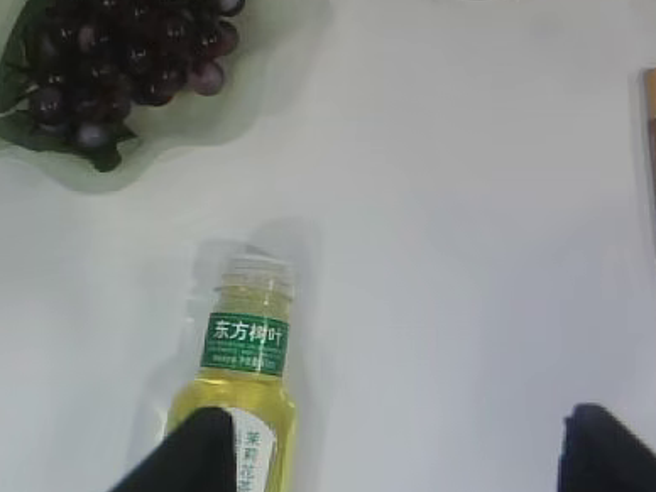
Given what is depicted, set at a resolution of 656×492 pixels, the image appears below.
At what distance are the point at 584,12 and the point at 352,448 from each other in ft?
0.984

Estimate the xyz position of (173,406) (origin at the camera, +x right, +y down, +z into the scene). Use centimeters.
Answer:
(-7.4, 7.7, 40.6)

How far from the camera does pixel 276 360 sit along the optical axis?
0.411 meters

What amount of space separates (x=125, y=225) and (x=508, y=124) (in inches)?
8.96

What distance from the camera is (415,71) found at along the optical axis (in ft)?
1.618

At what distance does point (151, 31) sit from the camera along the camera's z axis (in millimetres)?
410

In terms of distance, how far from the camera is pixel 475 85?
495 mm

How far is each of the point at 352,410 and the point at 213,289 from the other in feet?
0.327

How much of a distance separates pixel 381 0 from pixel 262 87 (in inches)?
4.28

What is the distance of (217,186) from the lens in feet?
1.542

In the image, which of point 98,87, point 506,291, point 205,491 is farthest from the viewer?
point 506,291

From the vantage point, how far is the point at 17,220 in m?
0.458

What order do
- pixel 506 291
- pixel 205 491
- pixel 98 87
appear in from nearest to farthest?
pixel 205 491 → pixel 98 87 → pixel 506 291

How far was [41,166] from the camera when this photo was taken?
0.415 m

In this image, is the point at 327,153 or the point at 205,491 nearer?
the point at 205,491

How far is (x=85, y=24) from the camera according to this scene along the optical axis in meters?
0.413

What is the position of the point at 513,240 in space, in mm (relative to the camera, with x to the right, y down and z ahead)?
(108, -3, 477)

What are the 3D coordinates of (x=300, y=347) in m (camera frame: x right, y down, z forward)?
(-0.015, 0.055, 0.456)

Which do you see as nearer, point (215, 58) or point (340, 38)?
point (215, 58)

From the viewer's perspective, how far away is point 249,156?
47.5 centimetres

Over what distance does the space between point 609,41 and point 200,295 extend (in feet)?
0.959

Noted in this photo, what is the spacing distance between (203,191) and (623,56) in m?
0.269
